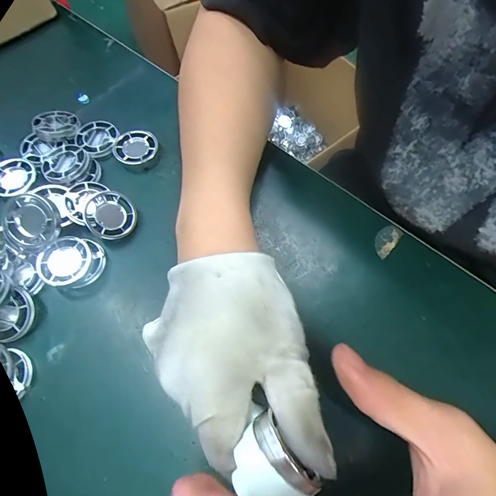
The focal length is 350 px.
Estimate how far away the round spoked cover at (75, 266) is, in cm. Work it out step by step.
Edge pixels: (35, 261), (106, 261)
Physical span: about 5.4 cm
Apparent span = 106 - 35 = 71 px
Depth = focal length * physical span / apparent span = 350 * 5.4 / 71 = 26.6 cm
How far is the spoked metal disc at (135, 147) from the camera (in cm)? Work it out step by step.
Edge pixels: (112, 148), (158, 148)
Physical span: about 4.2 cm
Apparent span = 158 - 112 = 46 px
Depth = focal length * physical span / apparent span = 350 * 4.2 / 46 = 32.0 cm
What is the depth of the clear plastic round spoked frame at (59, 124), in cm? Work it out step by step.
Edge pixels: (32, 130), (80, 122)
Physical span: about 4.5 cm
Apparent span = sqrt((80 - 32)^2 + (130 - 122)^2) = 49 px
Depth = focal length * physical span / apparent span = 350 * 4.5 / 49 = 32.1 cm
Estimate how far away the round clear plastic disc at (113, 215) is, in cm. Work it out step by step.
Edge pixels: (82, 214), (137, 214)
Physical span: about 4.4 cm
Apparent span = 137 - 82 = 55 px
Depth = focal length * physical span / apparent span = 350 * 4.4 / 55 = 28.0 cm
